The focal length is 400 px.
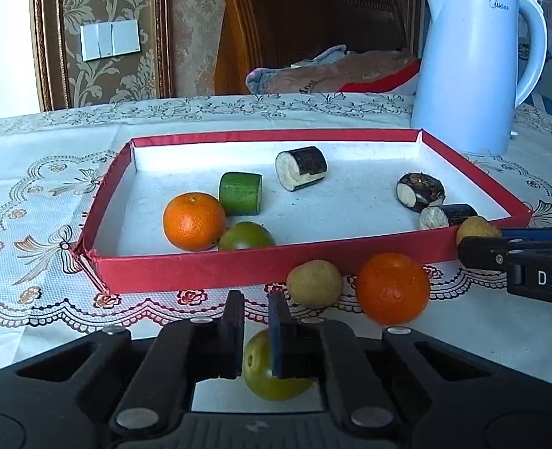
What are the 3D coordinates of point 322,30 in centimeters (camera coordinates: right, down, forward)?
(20.9, -84.1, 159.4)

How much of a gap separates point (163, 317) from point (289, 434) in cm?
17.3

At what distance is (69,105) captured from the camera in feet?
2.769

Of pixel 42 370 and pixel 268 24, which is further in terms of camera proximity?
pixel 268 24

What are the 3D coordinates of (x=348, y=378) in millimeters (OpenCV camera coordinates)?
(15, 31, 75)

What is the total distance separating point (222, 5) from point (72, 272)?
4.149 feet

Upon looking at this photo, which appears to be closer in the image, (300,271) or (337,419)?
(337,419)

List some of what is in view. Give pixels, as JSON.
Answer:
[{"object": "green fruit", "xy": [267, 378]}]

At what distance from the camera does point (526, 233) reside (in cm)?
21.6

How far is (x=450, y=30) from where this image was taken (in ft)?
1.432

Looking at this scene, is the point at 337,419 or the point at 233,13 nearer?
the point at 337,419

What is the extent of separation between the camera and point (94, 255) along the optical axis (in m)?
0.207

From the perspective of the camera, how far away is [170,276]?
0.739ft

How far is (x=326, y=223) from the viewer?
1.021 ft

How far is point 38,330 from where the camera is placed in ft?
0.645

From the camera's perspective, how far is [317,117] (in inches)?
21.95

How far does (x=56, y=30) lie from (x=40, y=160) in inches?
21.42

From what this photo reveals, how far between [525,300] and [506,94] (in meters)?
0.340
